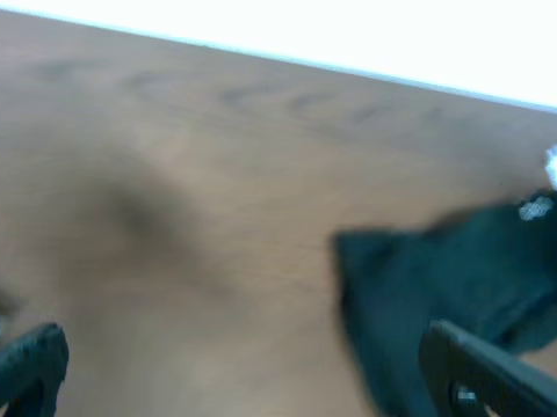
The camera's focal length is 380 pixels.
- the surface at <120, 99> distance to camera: 16 in
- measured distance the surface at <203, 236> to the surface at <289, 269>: 4 in
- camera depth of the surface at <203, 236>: 14 in
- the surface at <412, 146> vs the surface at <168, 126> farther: the surface at <412, 146>
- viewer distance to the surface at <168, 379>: 11 in
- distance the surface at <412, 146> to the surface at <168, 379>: 18 in
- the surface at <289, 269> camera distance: 15 in
